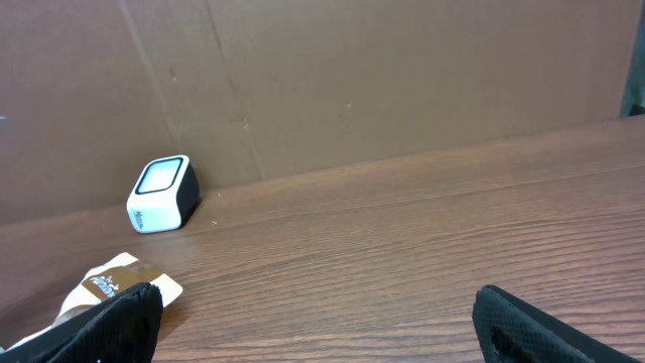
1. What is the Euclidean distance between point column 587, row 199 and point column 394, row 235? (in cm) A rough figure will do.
24 cm.
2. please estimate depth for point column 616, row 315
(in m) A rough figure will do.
0.26 m.
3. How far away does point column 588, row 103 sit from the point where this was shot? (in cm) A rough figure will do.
57 cm.
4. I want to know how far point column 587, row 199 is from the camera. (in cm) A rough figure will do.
40 cm.
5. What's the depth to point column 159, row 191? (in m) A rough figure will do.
0.53 m.
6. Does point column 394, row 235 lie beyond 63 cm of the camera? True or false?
False.
